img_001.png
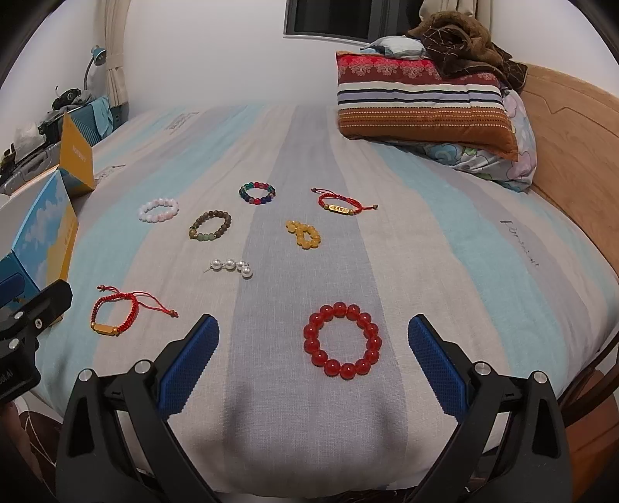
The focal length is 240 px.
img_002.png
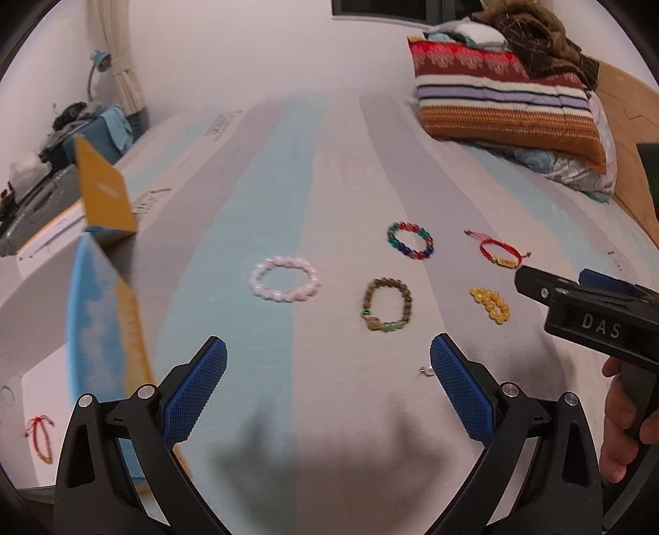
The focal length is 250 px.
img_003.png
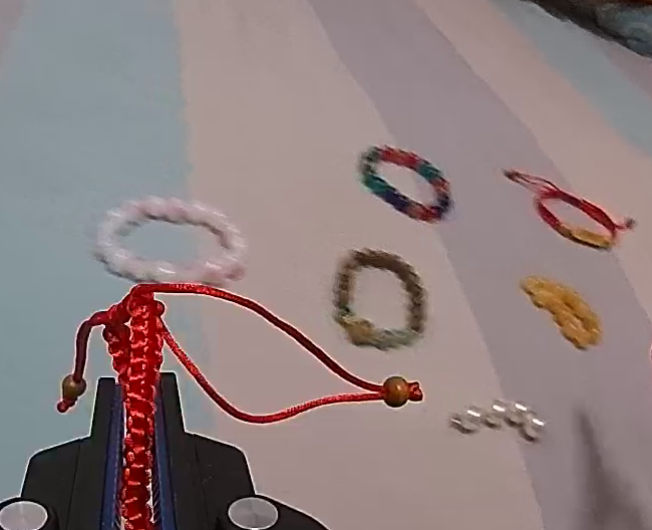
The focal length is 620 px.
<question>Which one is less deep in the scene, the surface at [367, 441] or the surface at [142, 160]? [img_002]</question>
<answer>surface at [367, 441]</answer>
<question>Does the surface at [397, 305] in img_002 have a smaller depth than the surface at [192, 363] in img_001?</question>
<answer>no</answer>
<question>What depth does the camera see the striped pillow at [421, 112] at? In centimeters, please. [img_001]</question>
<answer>63.1</answer>
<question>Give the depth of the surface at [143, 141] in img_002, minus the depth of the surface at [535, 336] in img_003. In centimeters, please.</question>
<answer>42.2</answer>
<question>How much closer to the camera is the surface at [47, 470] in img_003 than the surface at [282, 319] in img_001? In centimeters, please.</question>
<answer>13.2</answer>
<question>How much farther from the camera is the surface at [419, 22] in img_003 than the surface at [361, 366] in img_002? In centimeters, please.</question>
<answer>45.3</answer>
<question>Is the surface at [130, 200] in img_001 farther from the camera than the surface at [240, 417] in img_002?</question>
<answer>yes</answer>
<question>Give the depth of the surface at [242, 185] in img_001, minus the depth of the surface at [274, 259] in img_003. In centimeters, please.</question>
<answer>7.5</answer>
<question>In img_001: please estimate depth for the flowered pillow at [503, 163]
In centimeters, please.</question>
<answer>57.3</answer>
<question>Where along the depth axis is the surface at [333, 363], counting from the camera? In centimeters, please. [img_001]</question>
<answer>18.3</answer>
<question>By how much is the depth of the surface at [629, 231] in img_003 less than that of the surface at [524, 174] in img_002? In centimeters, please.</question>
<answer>8.9</answer>
